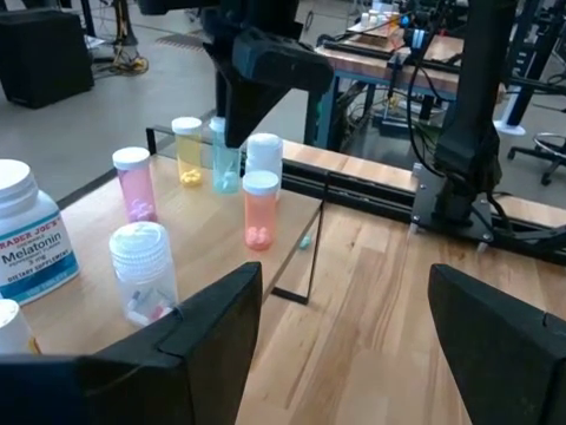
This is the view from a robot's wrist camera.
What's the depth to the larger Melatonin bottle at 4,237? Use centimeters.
Approximately 23.1cm
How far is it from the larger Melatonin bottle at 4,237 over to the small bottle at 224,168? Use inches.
Approximately 6.2in
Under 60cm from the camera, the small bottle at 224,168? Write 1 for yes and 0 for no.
1
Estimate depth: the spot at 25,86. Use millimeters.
Approximately 2828mm
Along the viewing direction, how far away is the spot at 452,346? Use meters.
Approximately 0.089m
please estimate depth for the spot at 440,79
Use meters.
Approximately 1.416m
